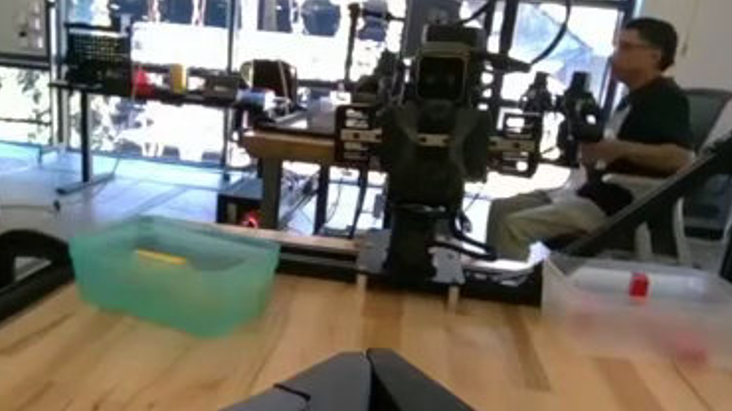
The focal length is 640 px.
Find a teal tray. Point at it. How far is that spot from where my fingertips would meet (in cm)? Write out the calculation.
Where the fingertips would meet: pixel (362, 379), depth ~ 11.0 cm
Teal tray: pixel (175, 273), depth ~ 57.8 cm
Forward = object depth - fingertip depth = 57.8 - 11.0 = 46.8 cm
Right of the fingertips ~ -12.5 cm
Down from the fingertips ~ -1.4 cm
Total distance = sqrt(forward**2 + right**2 + down**2) = sqrt(46.8**2 + (-12.5)**2 + (-1.4)**2) = 48.5 cm
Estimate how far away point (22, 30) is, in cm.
401.4
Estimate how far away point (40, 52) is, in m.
4.04
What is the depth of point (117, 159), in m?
4.50
